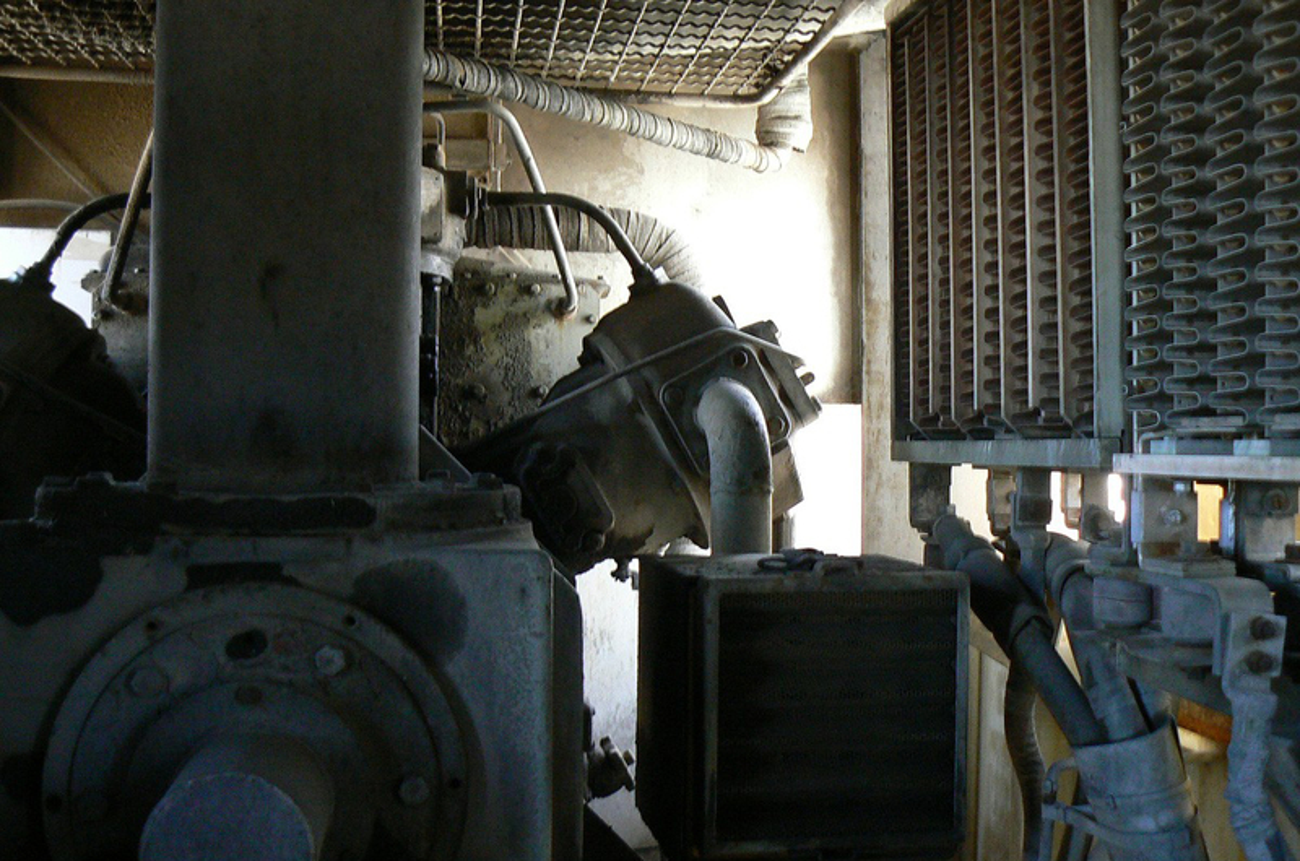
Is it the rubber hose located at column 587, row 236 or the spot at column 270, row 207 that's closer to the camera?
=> The spot at column 270, row 207.
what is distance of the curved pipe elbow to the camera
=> About 1.82 m.
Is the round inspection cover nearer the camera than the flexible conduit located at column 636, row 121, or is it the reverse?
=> The round inspection cover is closer.
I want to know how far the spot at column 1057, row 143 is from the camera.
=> Maybe 1.87 m.
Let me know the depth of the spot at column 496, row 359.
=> About 2.32 m from the camera.
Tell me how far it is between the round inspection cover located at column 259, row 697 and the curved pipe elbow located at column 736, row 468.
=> The distance is about 0.65 m.
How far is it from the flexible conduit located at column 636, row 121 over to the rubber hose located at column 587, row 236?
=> The distance is about 0.23 m.
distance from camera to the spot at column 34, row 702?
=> Somewhere near 1.36 m.
